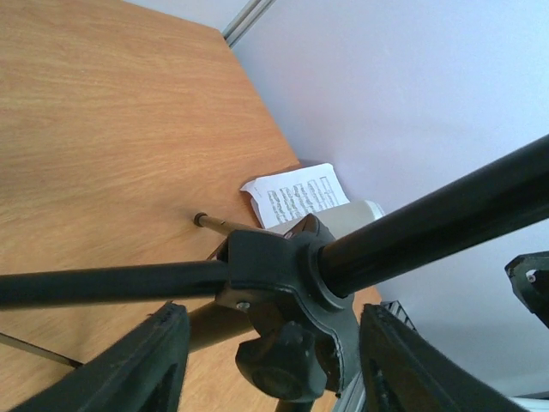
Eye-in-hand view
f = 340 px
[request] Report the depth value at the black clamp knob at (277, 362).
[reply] Depth: 9 centimeters.
